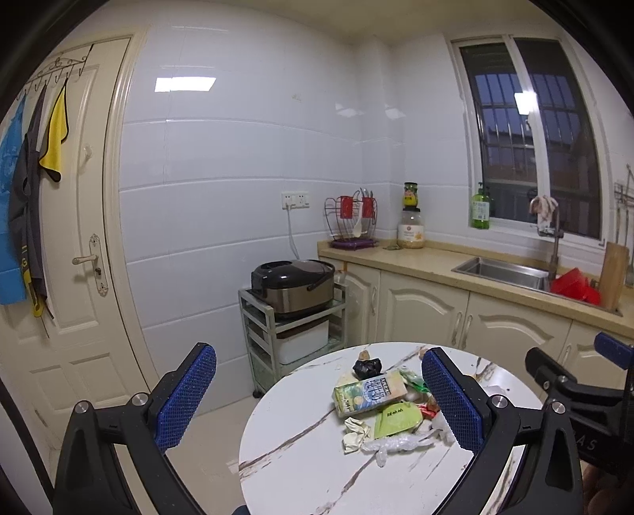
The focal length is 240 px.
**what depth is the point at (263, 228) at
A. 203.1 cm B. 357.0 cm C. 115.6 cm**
C.

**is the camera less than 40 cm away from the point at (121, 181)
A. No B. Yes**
A.

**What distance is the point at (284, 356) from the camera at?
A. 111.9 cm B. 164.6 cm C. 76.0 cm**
A.

